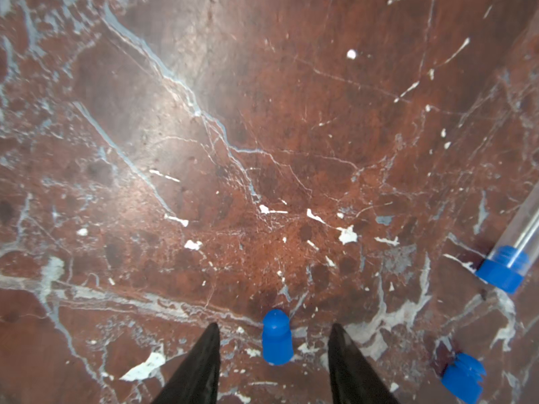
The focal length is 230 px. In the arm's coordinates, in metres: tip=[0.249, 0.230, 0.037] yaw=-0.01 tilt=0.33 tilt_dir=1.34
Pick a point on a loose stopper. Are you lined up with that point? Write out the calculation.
Loose stopper: at (276, 340)
Going straight down, the gripper lands at: (269, 294)
Offset right in the image ≈ 0.003 m
Offset up in the image ≈ -0.018 m
Image right, in the arm's axes = (cos(yaw), sin(yaw)) = (cos(-0.01), sin(-0.01)) = (1.000, -0.010)
Image up, in the arm's axes = (-sin(yaw), cos(yaw)) = (0.010, 1.000)
Move = offset right * image right + offset up * image up = 0.003 * (1.000, -0.010) + (-0.018) * (0.010, 1.000) = (0.003, -0.018) m
New position = tip + move = (0.249, 0.230) + (0.003, -0.018) = (0.252, 0.212) m
Distance to move = sqrt(0.003^2 + (-0.018)^2) = 0.018 m
Lined up (within 0.02 m)? 0.018 < 0.02, so yes
